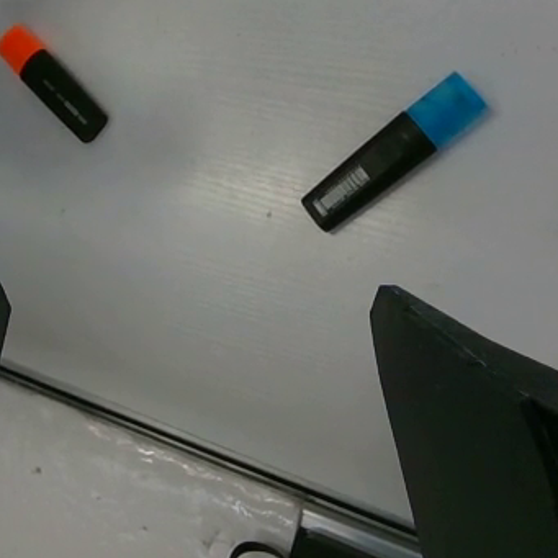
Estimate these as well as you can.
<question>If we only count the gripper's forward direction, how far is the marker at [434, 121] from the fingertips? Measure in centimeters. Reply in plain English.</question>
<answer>16.4 cm more.</answer>
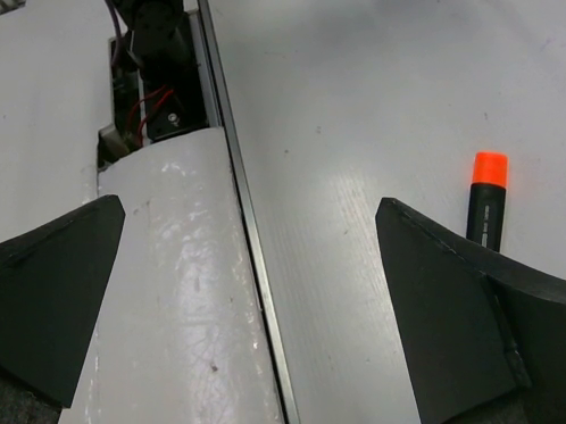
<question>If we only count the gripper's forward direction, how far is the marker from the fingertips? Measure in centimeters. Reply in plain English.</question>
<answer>12.7 cm more.</answer>
